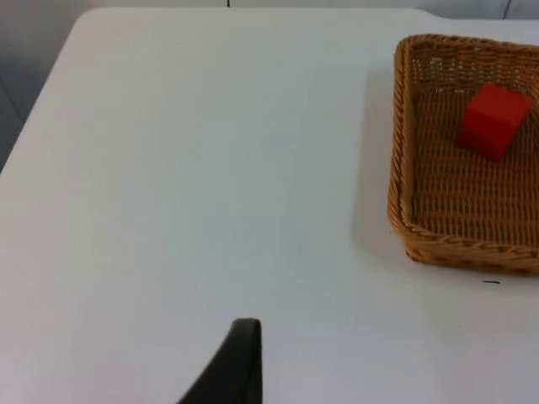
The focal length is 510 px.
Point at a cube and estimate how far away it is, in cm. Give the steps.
Location: (493, 120)
Edge pixels: (478, 152), (508, 88)
Size in pixels = √((508 - 478)² + (152 - 88)²) = 71 px
True size ≈ 6.7 cm
Depth = focal length × true size / size in pixels = 510 × 6.7 / 71 = 48.1 cm
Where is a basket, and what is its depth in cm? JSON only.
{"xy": [396, 177], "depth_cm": 44.4}
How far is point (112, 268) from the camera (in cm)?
46.4
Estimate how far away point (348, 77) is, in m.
0.633
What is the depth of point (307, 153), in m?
0.553
